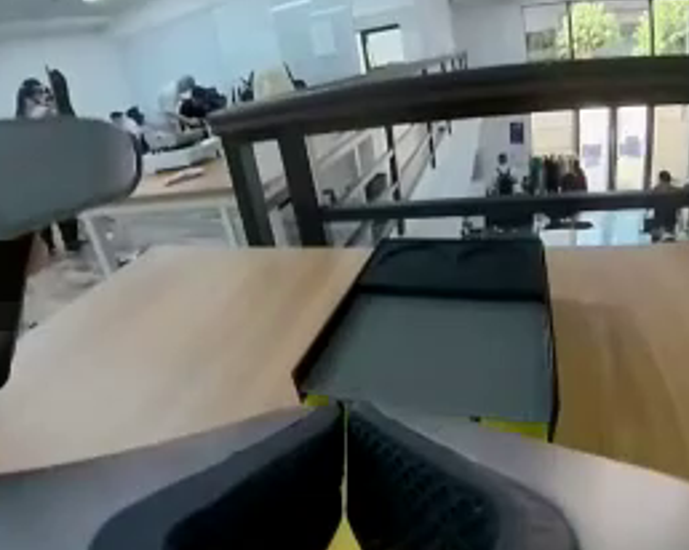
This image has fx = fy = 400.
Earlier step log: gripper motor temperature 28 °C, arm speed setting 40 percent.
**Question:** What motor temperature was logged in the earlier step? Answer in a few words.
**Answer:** 28 °C

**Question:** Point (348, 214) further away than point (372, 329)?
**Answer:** Yes.

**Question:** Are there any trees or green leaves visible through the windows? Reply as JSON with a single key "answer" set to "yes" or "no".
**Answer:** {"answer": "yes"}

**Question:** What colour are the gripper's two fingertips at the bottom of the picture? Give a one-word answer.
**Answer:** Black

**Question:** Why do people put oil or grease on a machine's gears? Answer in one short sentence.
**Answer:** Lubrication reduces friction and wear between the moving teeth.

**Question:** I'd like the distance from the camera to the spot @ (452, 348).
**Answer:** 34.0 centimetres.

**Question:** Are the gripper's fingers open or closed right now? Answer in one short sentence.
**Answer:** The gripper looks closed, with its two fingertips together.

